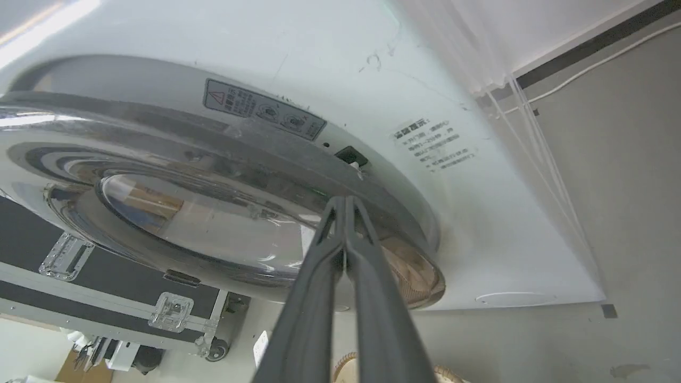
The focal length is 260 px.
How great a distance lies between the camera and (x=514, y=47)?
0.602 metres

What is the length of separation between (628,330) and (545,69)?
0.581 meters

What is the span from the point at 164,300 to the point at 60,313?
0.242 meters

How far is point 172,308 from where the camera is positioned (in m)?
0.803

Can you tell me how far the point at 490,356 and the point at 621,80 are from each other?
62.2 cm

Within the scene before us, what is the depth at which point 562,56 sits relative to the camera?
0.582 m

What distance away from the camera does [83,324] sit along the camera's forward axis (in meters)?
0.645

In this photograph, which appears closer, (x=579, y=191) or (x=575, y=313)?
(x=575, y=313)

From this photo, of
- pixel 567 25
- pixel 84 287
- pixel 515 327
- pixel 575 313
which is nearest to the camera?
pixel 575 313

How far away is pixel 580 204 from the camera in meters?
0.477

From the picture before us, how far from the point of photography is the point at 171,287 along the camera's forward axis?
82.2cm

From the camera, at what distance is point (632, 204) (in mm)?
418

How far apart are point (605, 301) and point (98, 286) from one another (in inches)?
44.39

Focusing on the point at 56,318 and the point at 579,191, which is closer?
the point at 579,191

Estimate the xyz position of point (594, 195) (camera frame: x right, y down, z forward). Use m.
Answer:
(0.470, 0.012, 0.465)

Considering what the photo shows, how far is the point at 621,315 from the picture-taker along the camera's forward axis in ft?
1.209

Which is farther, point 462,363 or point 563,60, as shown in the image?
point 563,60

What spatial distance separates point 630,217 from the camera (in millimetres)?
412

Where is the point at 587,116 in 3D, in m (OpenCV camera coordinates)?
(0.527, -0.155, 0.538)

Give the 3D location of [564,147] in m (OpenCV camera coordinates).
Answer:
(0.479, -0.088, 0.543)

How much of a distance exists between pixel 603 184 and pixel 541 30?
1.137 ft

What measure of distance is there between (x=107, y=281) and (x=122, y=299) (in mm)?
65

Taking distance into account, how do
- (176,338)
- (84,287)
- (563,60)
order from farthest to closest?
(176,338), (84,287), (563,60)
